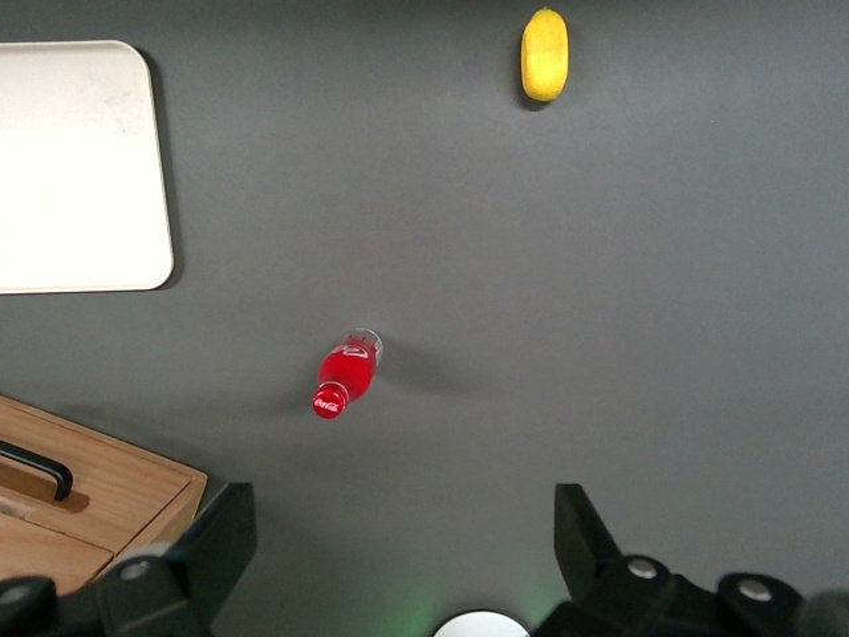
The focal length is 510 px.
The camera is 23.8 inches above the tabletop.
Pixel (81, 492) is 4.5 inches above the tabletop.
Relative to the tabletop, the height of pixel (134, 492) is 3.3 inches.
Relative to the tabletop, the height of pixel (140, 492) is 3.2 inches.
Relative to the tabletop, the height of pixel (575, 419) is 0.0 inches.
